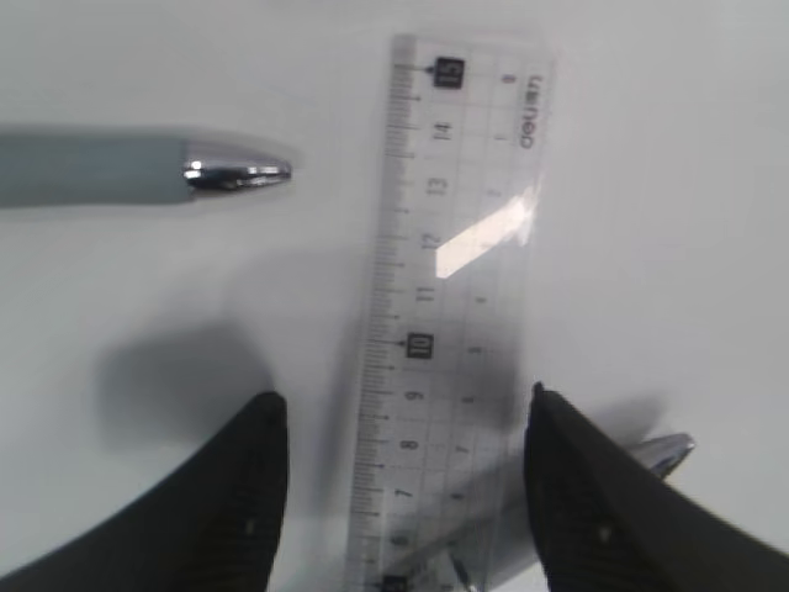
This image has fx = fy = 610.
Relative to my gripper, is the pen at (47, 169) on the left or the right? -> left
